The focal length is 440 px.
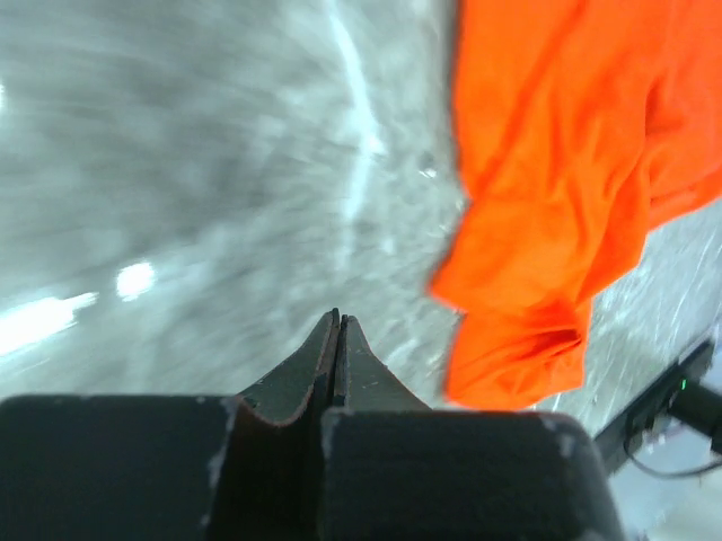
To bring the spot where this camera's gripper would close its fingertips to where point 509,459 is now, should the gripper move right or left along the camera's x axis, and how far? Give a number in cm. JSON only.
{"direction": "right", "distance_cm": 1.7}

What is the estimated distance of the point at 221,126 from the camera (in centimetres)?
17.5

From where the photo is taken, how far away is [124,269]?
17.4 cm

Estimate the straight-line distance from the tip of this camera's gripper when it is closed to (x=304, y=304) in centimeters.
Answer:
8.1

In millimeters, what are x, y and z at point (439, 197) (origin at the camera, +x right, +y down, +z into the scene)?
(46, -43, 251)

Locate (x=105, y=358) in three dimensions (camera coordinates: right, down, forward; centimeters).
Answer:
(-10.6, 3.6, 18.3)

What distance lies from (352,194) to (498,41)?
0.356ft

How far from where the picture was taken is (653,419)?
57.9 cm

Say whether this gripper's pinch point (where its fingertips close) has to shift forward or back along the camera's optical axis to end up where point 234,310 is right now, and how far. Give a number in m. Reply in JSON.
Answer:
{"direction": "forward", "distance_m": 0.058}

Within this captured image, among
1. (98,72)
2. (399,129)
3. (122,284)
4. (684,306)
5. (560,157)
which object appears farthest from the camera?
(684,306)

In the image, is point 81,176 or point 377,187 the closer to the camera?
point 81,176

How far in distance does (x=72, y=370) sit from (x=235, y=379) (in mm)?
71

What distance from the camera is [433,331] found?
29.1 centimetres

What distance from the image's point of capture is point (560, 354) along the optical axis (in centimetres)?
34.8

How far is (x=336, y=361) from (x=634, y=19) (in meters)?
0.291

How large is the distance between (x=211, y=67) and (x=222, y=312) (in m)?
0.104

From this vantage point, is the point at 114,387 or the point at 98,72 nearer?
the point at 98,72

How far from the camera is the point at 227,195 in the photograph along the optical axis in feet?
0.609

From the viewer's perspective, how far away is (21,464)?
1.22 inches

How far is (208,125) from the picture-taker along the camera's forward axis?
17.2 centimetres

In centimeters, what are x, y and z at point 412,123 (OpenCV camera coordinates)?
(2.7, -7.6, 22.3)

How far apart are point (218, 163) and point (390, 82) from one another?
9.0cm

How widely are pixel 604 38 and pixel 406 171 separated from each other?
0.146 metres

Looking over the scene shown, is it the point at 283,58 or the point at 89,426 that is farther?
the point at 283,58

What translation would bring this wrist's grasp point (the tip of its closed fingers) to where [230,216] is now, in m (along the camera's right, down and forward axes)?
(-0.049, -0.042, 0.040)

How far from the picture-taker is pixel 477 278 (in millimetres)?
281

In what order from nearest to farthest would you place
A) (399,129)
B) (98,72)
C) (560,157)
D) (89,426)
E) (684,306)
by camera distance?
(89,426)
(98,72)
(399,129)
(560,157)
(684,306)
